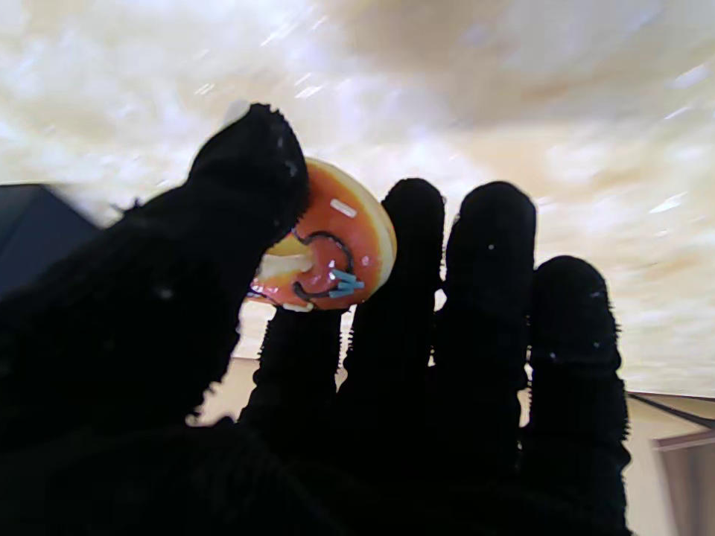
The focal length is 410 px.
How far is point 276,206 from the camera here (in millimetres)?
72

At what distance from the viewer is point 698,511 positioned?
37.0 centimetres

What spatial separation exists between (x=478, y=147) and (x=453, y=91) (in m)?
0.03

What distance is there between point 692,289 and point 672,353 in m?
0.12

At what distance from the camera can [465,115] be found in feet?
0.53

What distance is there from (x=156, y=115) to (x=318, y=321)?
0.438 feet

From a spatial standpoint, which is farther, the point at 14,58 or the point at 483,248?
the point at 14,58

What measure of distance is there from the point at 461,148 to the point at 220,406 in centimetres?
50.5

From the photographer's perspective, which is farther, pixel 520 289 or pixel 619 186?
pixel 619 186

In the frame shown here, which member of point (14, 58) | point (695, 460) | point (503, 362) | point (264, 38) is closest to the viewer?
point (503, 362)

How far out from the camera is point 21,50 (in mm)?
166

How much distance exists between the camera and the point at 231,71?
0.16 metres

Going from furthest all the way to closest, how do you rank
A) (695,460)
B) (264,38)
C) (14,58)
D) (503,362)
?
(695,460)
(14,58)
(264,38)
(503,362)

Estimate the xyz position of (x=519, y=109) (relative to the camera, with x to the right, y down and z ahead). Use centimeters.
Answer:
(6.1, -6.0, 15.6)

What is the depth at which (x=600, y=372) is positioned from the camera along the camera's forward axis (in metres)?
0.10

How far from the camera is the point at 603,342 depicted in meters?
0.10

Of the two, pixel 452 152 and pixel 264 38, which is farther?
pixel 452 152

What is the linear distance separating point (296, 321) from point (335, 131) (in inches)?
3.70

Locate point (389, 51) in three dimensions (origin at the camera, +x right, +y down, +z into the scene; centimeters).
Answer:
(1.1, -7.6, 14.4)

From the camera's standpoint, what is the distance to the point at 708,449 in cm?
39.6

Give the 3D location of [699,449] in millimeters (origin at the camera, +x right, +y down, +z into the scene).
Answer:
(336, 178, 398)

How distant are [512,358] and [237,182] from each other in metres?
0.07

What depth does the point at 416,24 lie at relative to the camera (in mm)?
134
